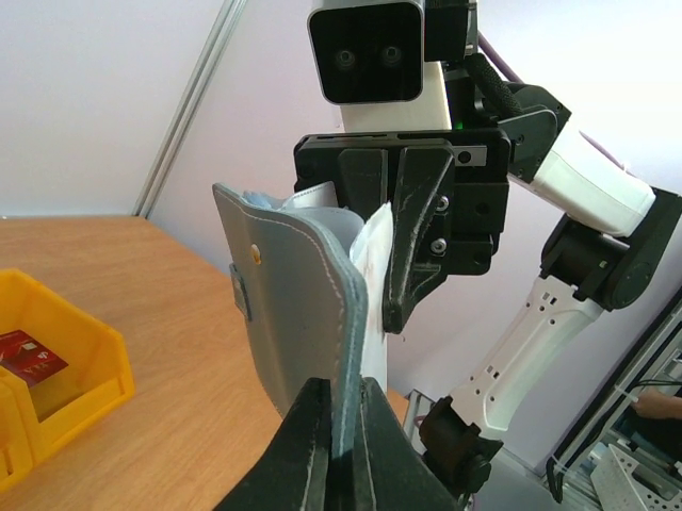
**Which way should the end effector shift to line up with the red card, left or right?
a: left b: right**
a

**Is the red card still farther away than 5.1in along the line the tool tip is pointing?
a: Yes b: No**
a

